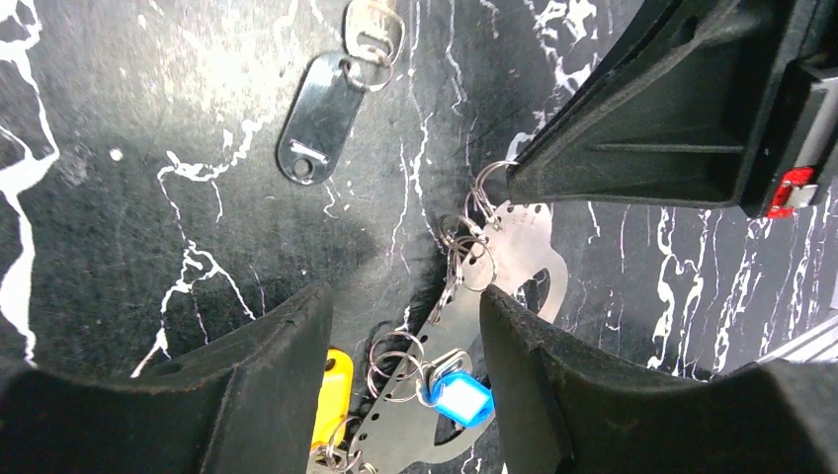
- Say whether the yellow tag at (336,390) is less than 12 cm from the pincer tips. (yes/no)
- Yes
- What is the lateral distance, with direction, from the gripper tips to the blue tag at (463,400)? Tell me briefly.
- Should be 2.8 cm to the right.
